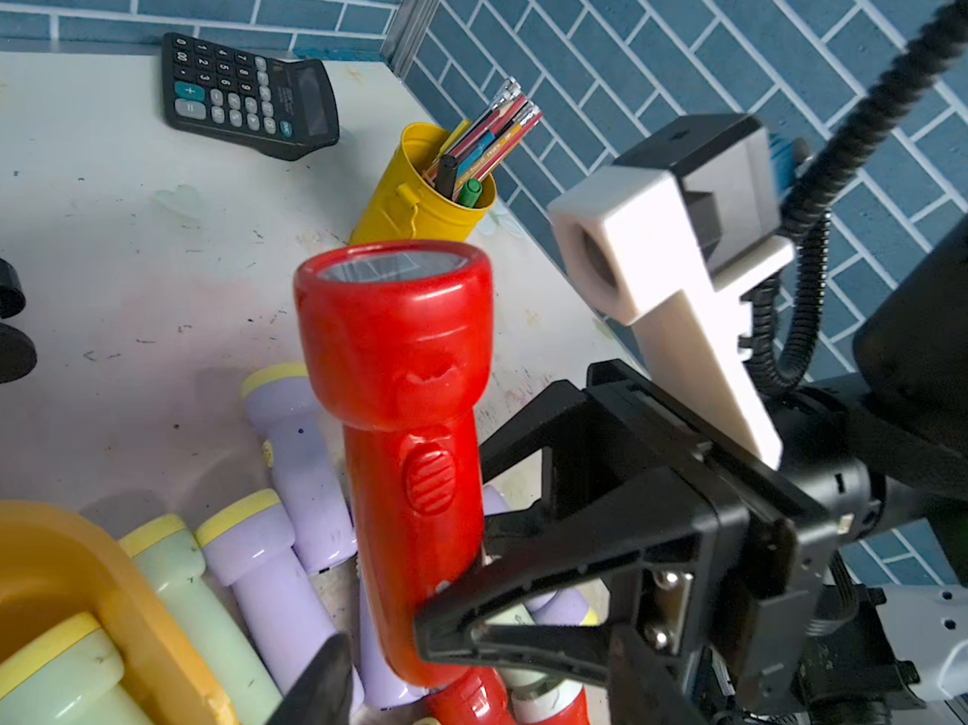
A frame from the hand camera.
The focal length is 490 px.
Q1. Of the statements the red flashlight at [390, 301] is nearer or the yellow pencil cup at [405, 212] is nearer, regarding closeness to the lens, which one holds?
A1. the red flashlight is nearer

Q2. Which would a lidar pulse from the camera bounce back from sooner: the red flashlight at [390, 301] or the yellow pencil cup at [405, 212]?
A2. the red flashlight

